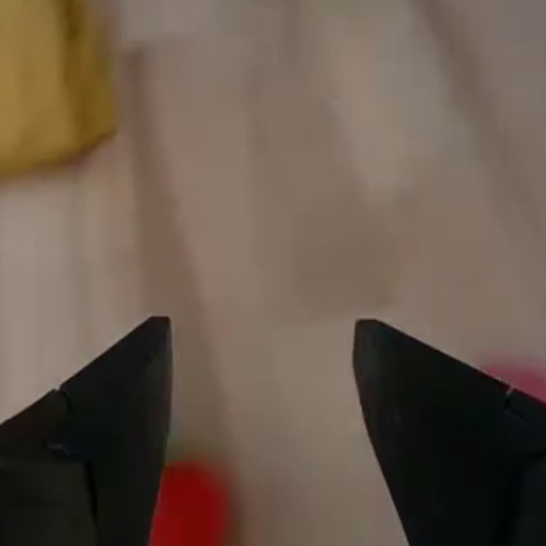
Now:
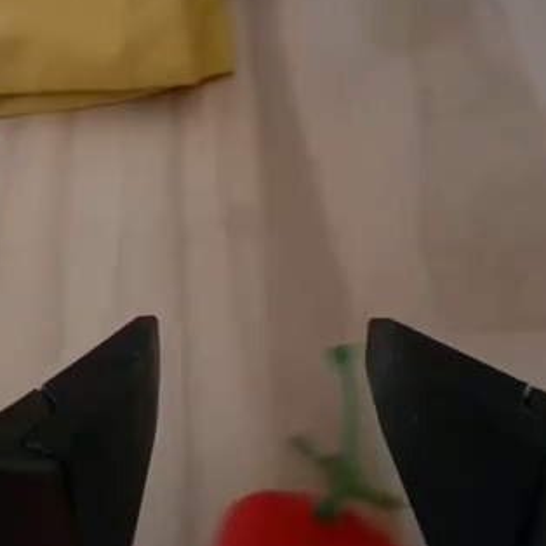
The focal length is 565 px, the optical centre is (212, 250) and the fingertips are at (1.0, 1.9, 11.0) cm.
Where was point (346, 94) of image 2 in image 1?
[203, 139]
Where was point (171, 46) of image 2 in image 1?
[58, 123]
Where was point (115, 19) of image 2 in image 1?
[14, 107]
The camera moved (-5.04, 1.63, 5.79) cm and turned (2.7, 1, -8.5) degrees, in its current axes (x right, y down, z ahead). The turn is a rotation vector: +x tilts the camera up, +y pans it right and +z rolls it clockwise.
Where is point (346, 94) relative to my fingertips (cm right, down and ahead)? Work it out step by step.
Same point in image 1: (203, 139)
Lens distortion: small
Without the rotation = (203, 139) rotated by (-2.7, -1, 8.5) degrees = (208, 165)
Disparity in x = 208 − 346 = -138 px
Pixels from centre = 208 − 212 = -4 px
Depth = (focal length × move right − pixels from centre × move ahead) / disparity = (565 × (-5.04) − (-4) × 5.79) / (-138) = (-2847.6 − (-23.16)) / (-138) = -2824.44 / (-138) = 20.5 cm
Right of the camera = (x − centre x) × depth / focal length = (346 − 212) × 20.5 / 565 = 4.9 cm
Down from the camera = (y − centre y) × depth / focal length = (94 − 250) × 20.5 / 565 = -5.7 cm
Offset = (right, down, depth) − fingertips = (4.9, -5.7, 20.5) − (1.0, 1.9, 11.0) = (3.9, -7.6, 9.5) cm
Between the fingers? no
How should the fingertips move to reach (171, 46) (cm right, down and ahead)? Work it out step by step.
Same point in image 1: (58, 123)
Lens distortion: small
Without the rotation = (58, 123) rotated by (-2.7, -1, 8.5) degrees = (67, 128)
Disparity in x = 67 − 171 = -104 px
Pixels from centre = 67 − 212 = -145 px
Depth = (focal length × move right − pixels from centre × move ahead) / disparity = (565 × (-5.04) − (-145) × 5.79) / (-104) = (-2847.6 − (-839.55)) / (-104) = -2008.05 / (-104) = 19.3 cm
Right of the camera = (x − centre x) × depth / focal length = (171 − 212) × 19.3 / 565 = -1.4 cm
Down from the camera = (y − centre y) × depth / focal length = (46 − 250) × 19.3 / 565 = -7.0 cm
Offset = (right, down, depth) − fingertips = (-1.4, -7.0, 19.3) − (1.0, 1.9, 11.0) = (-2.4, -8.9, 8.3) cm
Between the fingers? no
